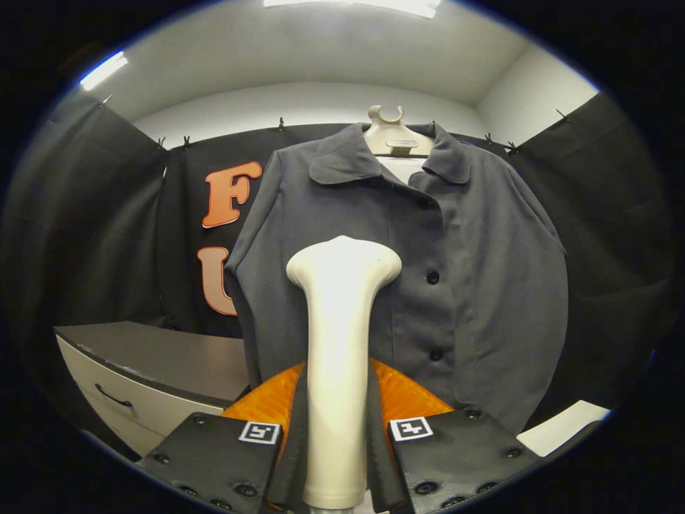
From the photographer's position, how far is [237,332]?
33.61 inches

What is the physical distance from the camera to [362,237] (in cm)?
25.6

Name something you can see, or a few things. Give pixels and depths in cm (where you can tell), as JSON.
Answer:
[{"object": "hanger", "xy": [396, 135]}, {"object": "grey shirt", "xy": [472, 271], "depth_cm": 24.3}, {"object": "garment steamer", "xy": [338, 343]}]

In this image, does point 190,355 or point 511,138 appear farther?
point 511,138

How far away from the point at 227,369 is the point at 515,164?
5.164 ft

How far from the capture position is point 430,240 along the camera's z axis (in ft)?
0.83

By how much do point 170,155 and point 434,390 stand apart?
59.46 inches

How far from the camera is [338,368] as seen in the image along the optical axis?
0.11m

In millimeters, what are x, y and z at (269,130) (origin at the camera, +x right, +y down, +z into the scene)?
(-358, -729, 972)

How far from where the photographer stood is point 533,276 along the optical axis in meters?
0.23

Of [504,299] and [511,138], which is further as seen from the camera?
[511,138]

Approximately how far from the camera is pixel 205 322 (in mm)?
873

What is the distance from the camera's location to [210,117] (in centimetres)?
138.5

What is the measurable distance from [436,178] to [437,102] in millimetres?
2236

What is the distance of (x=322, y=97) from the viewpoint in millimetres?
1490

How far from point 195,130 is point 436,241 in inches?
81.05

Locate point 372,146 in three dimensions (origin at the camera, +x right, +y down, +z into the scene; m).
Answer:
(0.045, -0.187, 0.309)

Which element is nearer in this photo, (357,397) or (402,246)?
(357,397)
